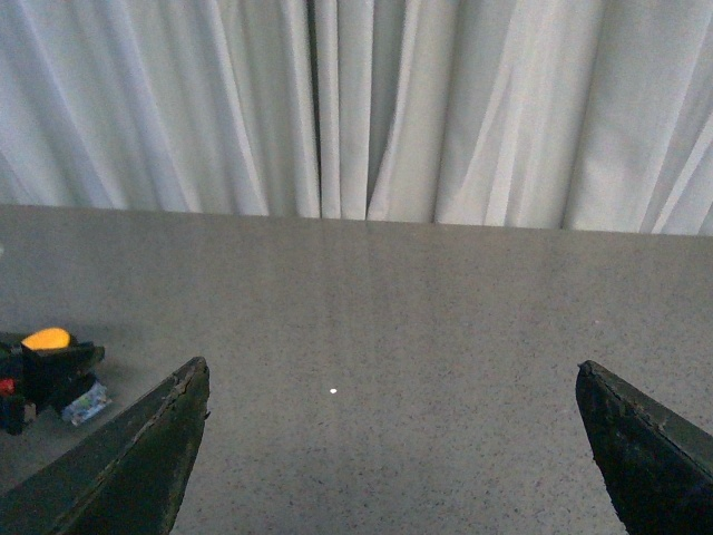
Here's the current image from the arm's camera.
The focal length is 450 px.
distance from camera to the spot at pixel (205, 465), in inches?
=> Roughly 13.5 inches
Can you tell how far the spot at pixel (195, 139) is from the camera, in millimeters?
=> Roughly 715 millimeters
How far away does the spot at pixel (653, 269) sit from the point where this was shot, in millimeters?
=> Roughly 567 millimeters
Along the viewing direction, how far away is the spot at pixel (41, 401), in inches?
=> Roughly 13.5 inches
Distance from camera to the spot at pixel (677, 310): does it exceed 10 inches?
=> Yep
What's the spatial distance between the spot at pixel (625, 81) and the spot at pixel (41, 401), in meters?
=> Roughly 0.676 meters
